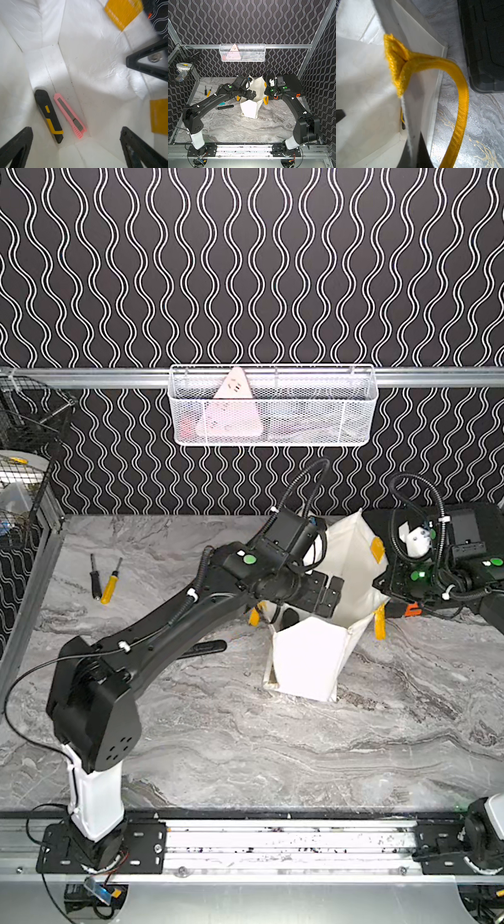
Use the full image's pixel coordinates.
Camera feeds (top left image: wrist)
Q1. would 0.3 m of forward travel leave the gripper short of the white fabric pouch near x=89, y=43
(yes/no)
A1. No.

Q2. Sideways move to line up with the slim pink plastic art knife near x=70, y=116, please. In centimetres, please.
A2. Approximately 2.1 cm to the left.

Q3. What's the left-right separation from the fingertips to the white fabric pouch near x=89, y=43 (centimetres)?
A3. Best guess: 2.6 cm to the right.

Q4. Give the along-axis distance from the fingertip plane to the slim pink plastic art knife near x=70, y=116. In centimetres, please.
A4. Approx. 14.5 cm.

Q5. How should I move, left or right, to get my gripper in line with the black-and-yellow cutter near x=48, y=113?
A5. It's left for the black-and-yellow cutter near x=48, y=113.

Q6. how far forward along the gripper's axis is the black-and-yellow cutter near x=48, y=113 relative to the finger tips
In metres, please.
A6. About 0.133 m.

